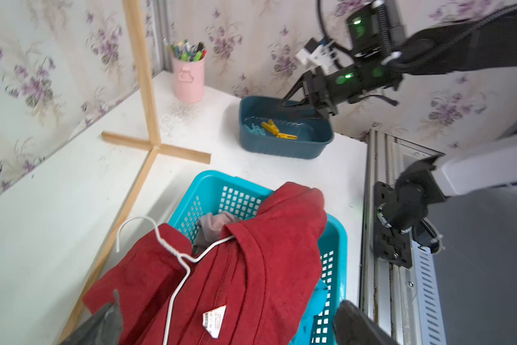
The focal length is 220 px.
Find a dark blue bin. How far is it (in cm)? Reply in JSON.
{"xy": [303, 124], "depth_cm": 66.5}
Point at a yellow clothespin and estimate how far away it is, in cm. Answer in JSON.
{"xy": [270, 126], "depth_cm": 63.9}
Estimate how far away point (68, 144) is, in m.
0.541
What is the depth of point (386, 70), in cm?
36.3
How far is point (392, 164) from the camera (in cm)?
62.1
